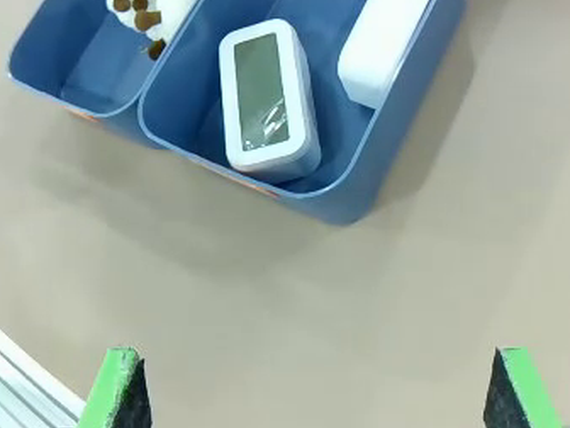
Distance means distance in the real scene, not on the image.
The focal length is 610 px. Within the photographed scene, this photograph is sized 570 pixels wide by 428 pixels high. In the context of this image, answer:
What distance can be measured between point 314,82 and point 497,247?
0.717ft

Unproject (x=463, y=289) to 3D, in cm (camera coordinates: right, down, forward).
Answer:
(13.7, 5.8, 45.7)

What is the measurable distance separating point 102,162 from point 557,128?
17.22 inches

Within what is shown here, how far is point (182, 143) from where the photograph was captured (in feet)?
1.823

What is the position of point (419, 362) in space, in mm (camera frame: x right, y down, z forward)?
(102, 113, 451)

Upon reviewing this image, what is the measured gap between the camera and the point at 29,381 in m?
0.739

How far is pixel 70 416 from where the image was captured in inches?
27.61

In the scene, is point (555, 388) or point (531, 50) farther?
point (531, 50)

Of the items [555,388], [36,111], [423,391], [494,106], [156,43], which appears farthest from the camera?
[36,111]

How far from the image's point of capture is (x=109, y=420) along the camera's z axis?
11.3 centimetres

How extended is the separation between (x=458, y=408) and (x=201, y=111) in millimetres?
344

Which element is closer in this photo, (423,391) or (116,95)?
(423,391)

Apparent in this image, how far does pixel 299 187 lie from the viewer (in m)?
0.519

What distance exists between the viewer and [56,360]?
1.841 ft

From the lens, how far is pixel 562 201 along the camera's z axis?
0.451 metres

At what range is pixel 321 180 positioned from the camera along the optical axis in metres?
0.515

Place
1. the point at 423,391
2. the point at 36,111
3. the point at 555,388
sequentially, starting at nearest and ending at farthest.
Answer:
the point at 555,388
the point at 423,391
the point at 36,111

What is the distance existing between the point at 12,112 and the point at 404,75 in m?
0.490

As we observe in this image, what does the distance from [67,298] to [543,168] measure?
453 millimetres

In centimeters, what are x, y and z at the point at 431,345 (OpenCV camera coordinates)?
(11.1, 10.0, 45.2)

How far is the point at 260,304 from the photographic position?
50.9 centimetres

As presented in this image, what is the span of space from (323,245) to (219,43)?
201mm
